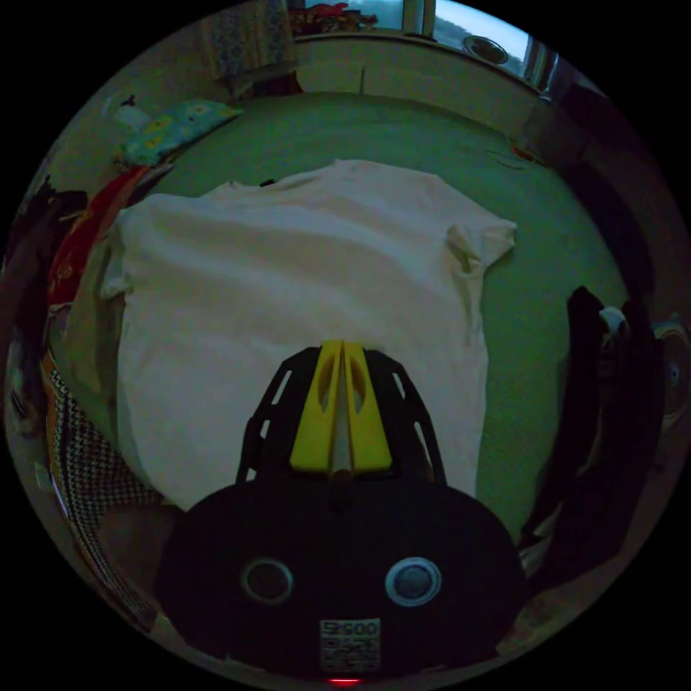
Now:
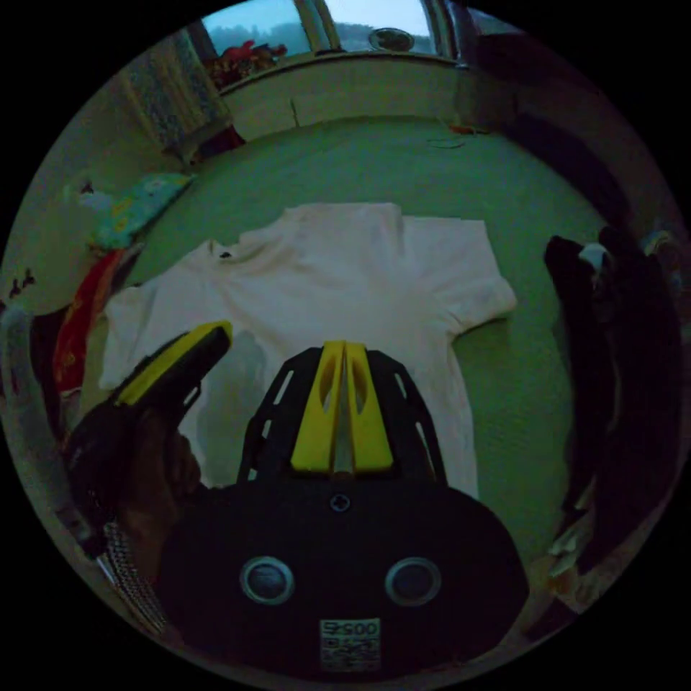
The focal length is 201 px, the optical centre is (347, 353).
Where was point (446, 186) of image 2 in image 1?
[500, 203]
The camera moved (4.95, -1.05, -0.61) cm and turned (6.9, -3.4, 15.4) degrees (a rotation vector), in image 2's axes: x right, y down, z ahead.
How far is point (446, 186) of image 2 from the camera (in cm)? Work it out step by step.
In image 1: (500, 203)
Lens distortion: too large to triangulate
Depth by eye ≈ 36.7 cm
